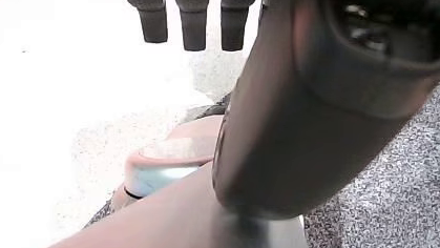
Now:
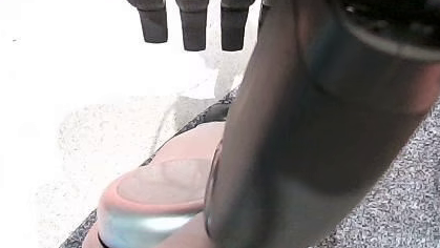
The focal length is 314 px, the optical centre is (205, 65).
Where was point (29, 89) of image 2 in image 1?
[38, 97]
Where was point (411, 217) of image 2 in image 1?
[400, 208]
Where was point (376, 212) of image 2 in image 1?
[367, 205]
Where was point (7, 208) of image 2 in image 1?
[15, 211]
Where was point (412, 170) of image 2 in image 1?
[399, 164]
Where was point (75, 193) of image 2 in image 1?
[80, 195]
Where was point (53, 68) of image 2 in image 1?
[60, 76]
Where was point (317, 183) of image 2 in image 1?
on the gripper
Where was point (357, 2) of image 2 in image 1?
on the gripper
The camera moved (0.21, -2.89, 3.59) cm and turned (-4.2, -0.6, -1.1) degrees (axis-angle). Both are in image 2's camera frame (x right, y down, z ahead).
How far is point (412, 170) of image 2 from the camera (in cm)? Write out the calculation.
Match in image 1: (399, 164)
Lens distortion: small
With the camera's turn undone = (399, 164) rotated by (4.2, 0.6, 1.1) degrees = (398, 143)
Parallax in y = 143 - 170 = -27 px
Pixels from centre = 143 - 65 = 78 px
Depth = (focal length * move down - pixels from centre * move ahead) / parallax = (314 * (-2.89) - 78 * 3.59) / (-27) = (-907.46 - 280.02) / (-27) = -1187.48 / (-27) = 44.0 cm
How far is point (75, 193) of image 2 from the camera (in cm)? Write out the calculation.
Match in image 1: (80, 195)
Lens distortion: small
With the camera's turn undone = (80, 195) rotated by (4.2, 0.6, 1.1) degrees = (85, 166)
Parallax in y = 166 - 193 = -27 px
Pixels from centre = 166 - 65 = 101 px
Depth = (focal length * move down - pixels from centre * move ahead) / parallax = (314 * (-2.89) - 101 * 3.59) / (-27) = (-907.46 - 362.59) / (-27) = -1270.05 / (-27) = 47.0 cm
